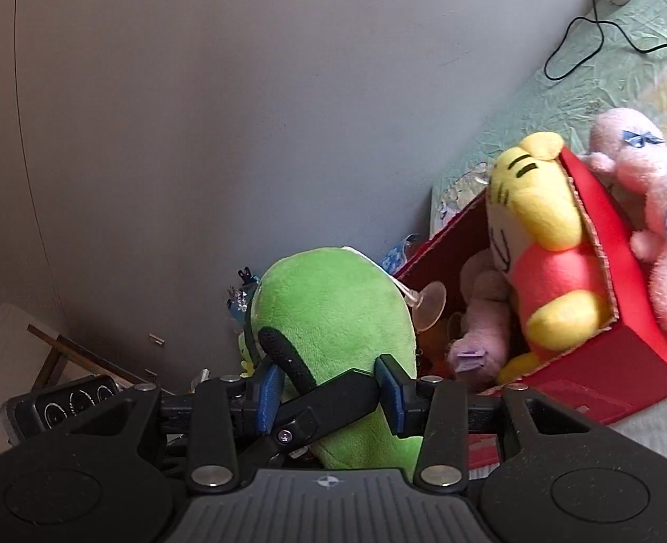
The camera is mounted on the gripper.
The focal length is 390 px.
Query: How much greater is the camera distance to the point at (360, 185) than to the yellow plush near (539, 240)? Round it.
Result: about 25 in
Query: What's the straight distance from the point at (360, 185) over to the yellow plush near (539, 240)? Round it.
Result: about 27 in
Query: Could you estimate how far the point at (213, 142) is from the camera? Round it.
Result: about 33 in
